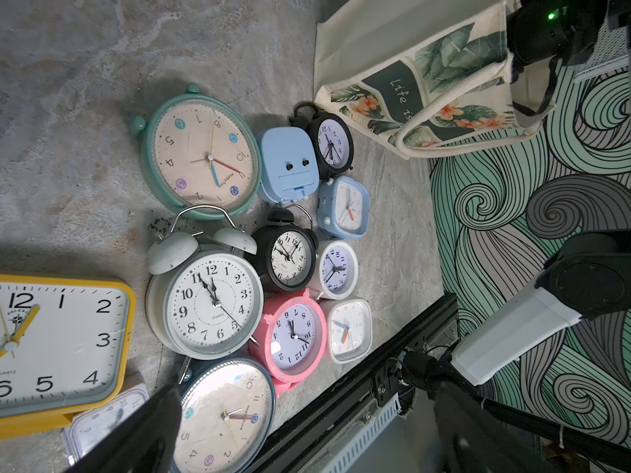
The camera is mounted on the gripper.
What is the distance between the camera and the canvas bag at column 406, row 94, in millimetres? Approx. 389 mm
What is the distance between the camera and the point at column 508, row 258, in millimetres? Approx. 677 mm
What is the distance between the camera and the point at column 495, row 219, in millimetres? Approx. 683 mm
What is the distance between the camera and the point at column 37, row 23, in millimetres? Approx. 228 mm
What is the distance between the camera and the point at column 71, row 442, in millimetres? Approx. 209 mm
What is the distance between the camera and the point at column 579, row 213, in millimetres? Approx. 579 mm
